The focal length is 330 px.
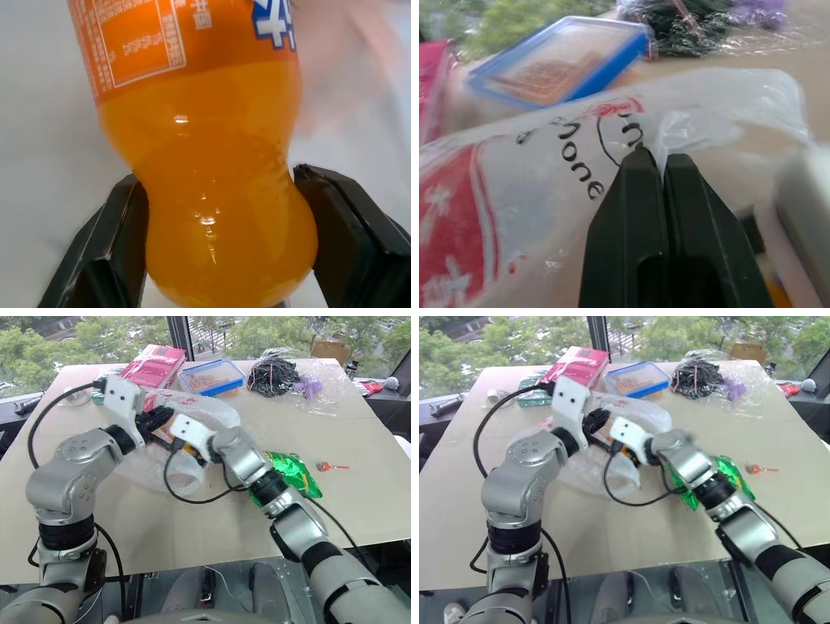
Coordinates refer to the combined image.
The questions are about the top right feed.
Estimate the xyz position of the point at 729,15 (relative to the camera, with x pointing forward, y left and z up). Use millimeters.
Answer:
(418, -138, 182)

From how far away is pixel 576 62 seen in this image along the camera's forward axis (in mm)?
306

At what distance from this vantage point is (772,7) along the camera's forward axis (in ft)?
1.386

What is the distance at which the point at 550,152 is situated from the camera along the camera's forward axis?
11.4 cm

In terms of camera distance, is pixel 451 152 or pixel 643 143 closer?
pixel 643 143

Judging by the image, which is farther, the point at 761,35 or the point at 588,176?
the point at 761,35

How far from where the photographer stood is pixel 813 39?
0.394 metres

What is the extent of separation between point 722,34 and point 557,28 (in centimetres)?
20.9

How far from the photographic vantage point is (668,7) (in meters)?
0.393

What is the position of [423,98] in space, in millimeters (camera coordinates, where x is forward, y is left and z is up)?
(299, 188, 52)

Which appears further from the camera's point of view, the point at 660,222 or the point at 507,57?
the point at 507,57

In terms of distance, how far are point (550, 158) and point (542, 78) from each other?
0.197 meters

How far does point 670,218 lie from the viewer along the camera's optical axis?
0.222ft

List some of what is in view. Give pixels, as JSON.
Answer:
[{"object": "thin translucent white plastic bag", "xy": [523, 185]}]

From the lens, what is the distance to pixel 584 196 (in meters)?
0.105

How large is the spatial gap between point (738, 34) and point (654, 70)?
12.9 cm

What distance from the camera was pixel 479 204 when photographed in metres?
0.118

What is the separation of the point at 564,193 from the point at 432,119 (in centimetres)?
24.7
